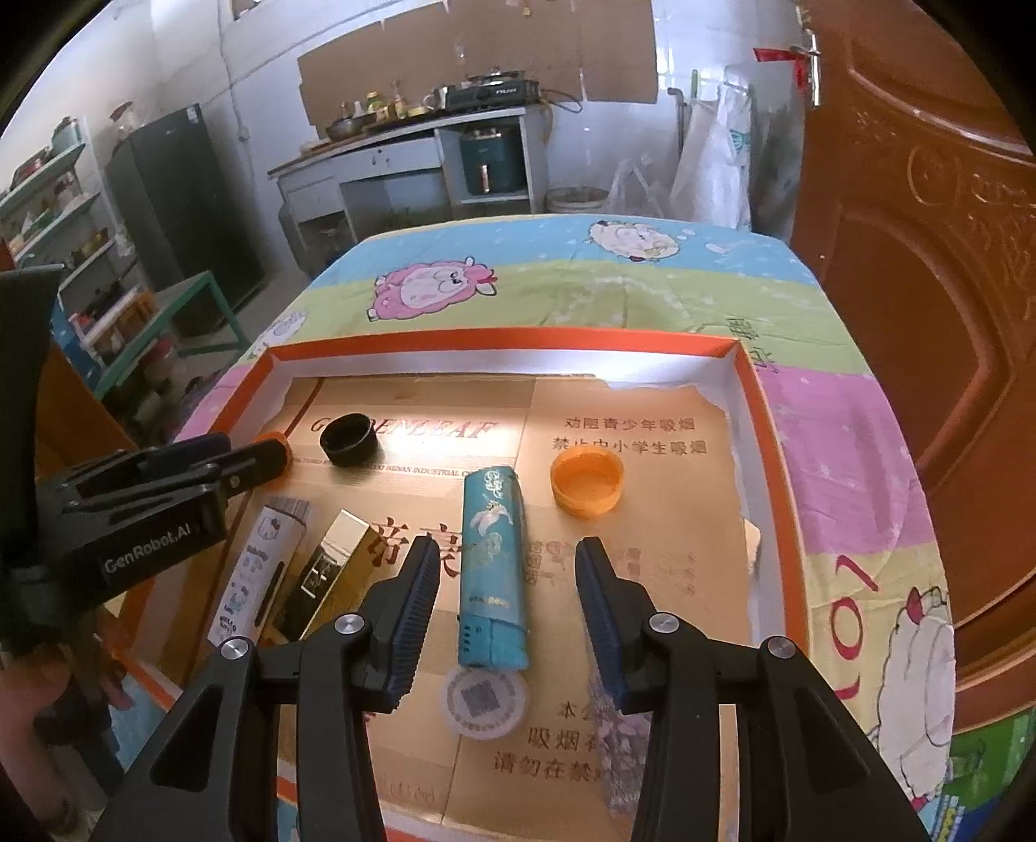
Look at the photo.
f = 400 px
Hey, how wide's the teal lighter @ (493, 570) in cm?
2.3
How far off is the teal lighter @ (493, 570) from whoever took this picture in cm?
13.2
